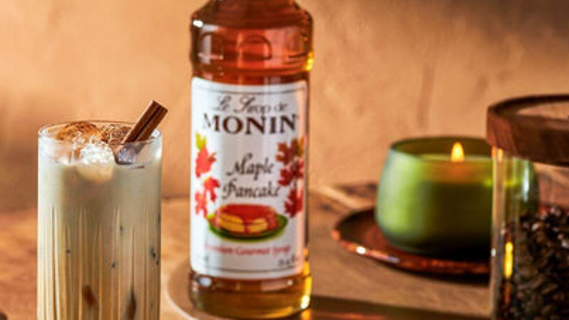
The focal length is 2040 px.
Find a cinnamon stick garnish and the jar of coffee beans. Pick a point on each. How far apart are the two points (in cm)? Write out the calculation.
Cinnamon stick garnish: at (140, 134), depth: about 100.6 cm
Jar of coffee beans: at (547, 216), depth: about 122.1 cm
Gap across the image: about 24.2 cm
Depth gap = 122.1 - 100.6 = 21.5 cm
Total distance = sqrt(gap across the image^2 + depth gap^2) = sqrt(24.2^2 + 21.5^2) = 32.4 cm
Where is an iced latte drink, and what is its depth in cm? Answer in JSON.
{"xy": [99, 284], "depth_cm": 101.6}
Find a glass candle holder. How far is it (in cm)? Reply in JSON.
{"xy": [436, 196], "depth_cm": 134.1}
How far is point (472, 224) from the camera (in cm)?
134.1
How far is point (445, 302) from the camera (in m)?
1.298
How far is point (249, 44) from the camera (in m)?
1.220
